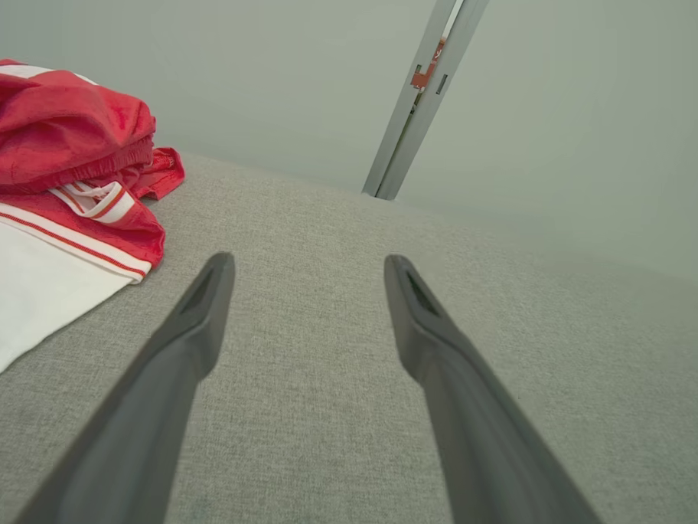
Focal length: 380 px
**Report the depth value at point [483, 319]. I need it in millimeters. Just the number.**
330

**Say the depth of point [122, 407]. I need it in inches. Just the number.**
2.3

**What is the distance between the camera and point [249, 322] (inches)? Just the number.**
9.6

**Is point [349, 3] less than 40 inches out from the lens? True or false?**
True

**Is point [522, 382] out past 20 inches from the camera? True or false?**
False

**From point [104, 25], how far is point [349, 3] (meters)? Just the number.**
0.416

